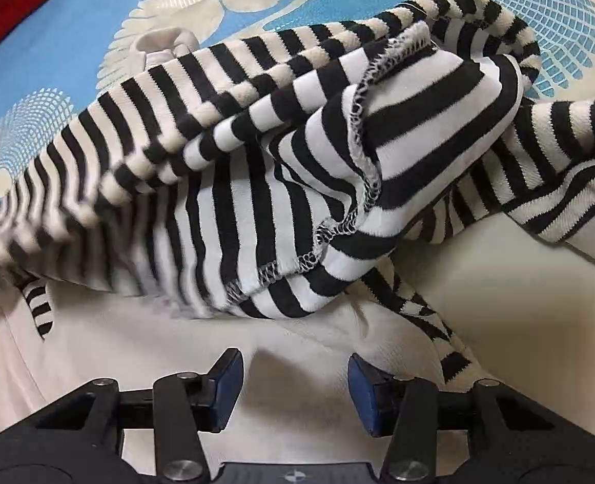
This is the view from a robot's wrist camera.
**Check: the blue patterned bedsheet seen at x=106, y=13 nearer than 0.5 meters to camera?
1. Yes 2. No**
1

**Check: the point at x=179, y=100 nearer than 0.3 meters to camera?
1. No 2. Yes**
2

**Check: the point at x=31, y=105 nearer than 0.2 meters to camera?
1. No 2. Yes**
1

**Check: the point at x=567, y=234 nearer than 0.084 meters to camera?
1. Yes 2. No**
2

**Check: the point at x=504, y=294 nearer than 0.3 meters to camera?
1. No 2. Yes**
2

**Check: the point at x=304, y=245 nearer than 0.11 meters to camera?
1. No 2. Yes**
1

